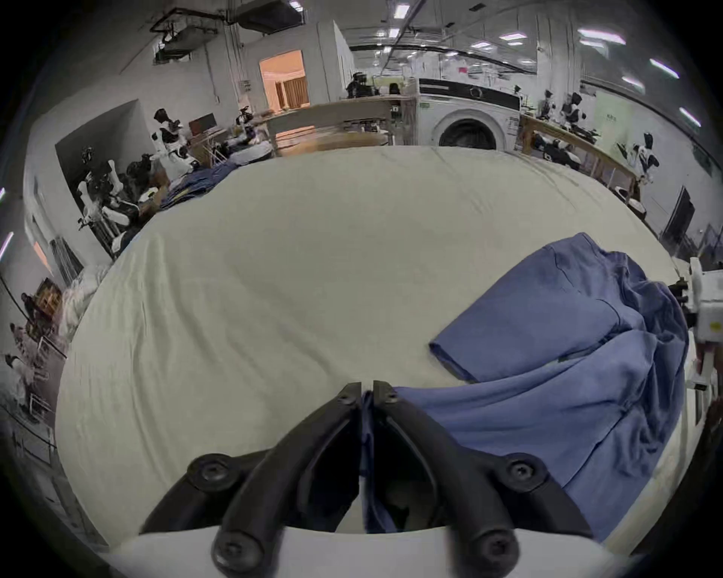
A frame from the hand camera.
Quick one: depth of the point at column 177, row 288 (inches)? 9.4
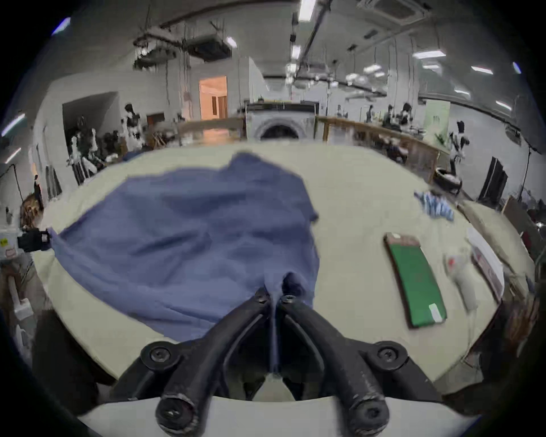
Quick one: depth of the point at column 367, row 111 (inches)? 186.0
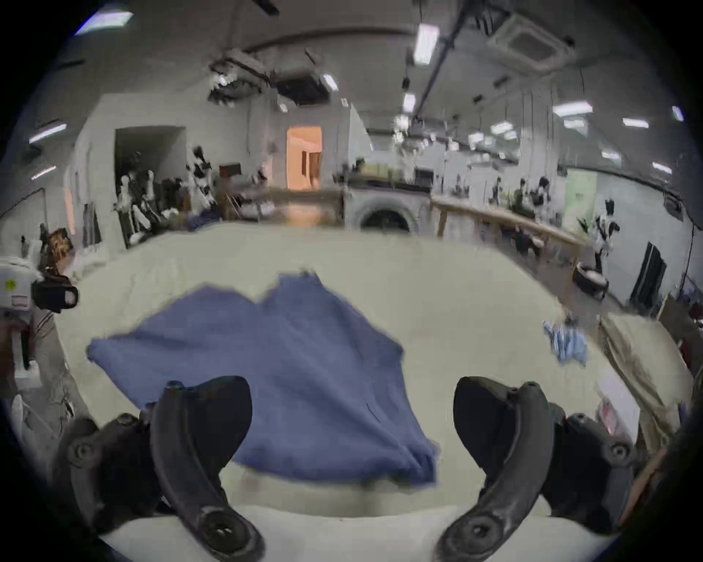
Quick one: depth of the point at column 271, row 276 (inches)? 22.2
